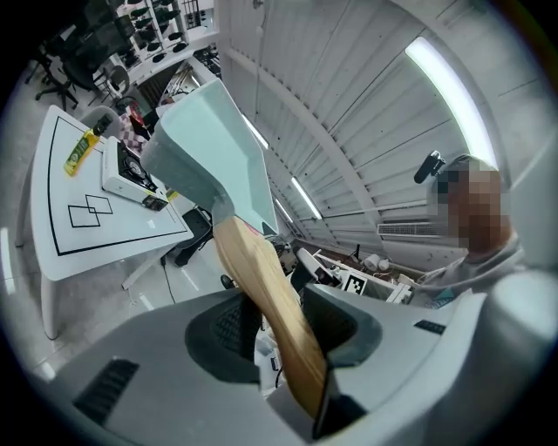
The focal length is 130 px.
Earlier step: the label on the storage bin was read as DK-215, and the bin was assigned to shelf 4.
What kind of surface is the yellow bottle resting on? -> It is on a white table marked with black lines.
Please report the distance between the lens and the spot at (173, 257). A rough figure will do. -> 5 feet
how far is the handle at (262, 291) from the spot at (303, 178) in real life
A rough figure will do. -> 12 feet
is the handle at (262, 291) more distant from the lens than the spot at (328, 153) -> nope
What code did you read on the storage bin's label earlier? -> The label on the storage bin read DK-215.
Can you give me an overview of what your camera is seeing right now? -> The view is tilted and shows an indoor workspace with a ridged white ceiling and bright strip lights. My gripper is in the foreground, with a white table to the left and office chairs beyond it. A person whose face is blurred out is on the right.
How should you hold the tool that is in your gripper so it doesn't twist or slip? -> Keep a firm, steady grip on the wooden handle and move slowly so the wide pale blue-green end doesn't swing into anything.
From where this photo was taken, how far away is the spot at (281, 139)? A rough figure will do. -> 10 feet
